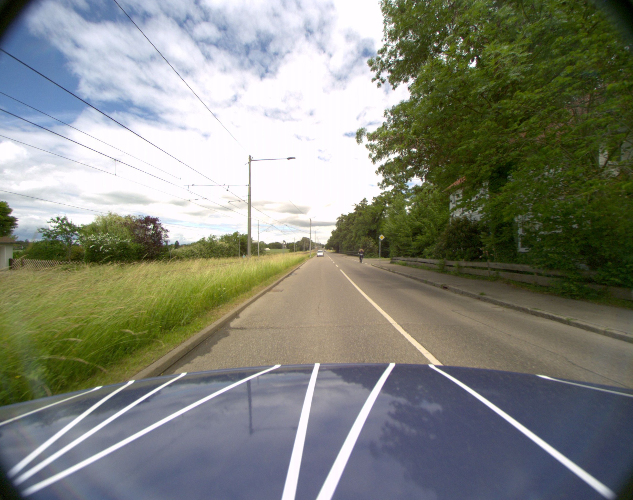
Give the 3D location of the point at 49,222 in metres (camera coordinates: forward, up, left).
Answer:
(22.55, 3.02, 27.23)

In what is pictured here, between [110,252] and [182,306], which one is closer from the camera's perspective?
[182,306]

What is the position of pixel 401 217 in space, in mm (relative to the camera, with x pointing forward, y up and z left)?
(22325, 3480, -8365)

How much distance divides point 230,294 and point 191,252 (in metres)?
33.3

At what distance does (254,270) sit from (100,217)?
68105 mm

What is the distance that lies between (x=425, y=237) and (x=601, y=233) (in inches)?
621

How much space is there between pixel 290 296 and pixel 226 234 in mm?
49503

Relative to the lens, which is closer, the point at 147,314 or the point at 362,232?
the point at 147,314

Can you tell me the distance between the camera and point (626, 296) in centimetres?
544

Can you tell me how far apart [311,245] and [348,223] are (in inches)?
606

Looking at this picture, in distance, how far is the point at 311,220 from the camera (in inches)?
1882

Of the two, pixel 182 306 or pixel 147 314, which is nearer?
pixel 147 314

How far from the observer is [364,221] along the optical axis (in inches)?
1983

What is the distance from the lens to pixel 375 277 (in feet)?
42.6

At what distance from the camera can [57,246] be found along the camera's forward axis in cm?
2516

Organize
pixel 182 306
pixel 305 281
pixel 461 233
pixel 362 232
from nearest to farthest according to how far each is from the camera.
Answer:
pixel 182 306, pixel 305 281, pixel 461 233, pixel 362 232

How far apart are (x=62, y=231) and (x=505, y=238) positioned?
35.8 meters

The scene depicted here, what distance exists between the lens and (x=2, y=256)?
20185 mm

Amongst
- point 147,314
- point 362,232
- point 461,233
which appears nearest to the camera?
point 147,314

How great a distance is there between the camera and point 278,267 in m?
14.8

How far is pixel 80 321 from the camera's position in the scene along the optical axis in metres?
2.43

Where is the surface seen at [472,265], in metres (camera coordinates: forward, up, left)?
(11.05, -0.67, -7.67)

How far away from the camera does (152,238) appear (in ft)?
92.5
